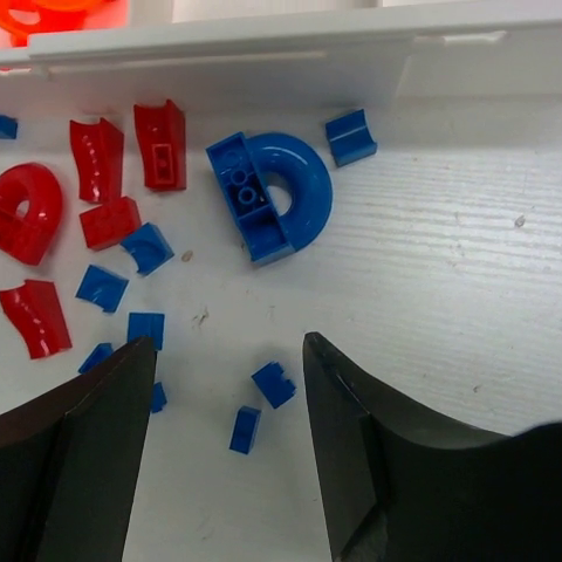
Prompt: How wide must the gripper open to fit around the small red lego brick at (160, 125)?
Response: 1.8 centimeters

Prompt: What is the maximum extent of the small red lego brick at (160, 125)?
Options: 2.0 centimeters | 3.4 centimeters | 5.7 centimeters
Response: 3.4 centimeters

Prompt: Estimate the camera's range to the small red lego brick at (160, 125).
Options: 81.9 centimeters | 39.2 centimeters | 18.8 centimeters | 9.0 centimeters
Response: 18.8 centimeters

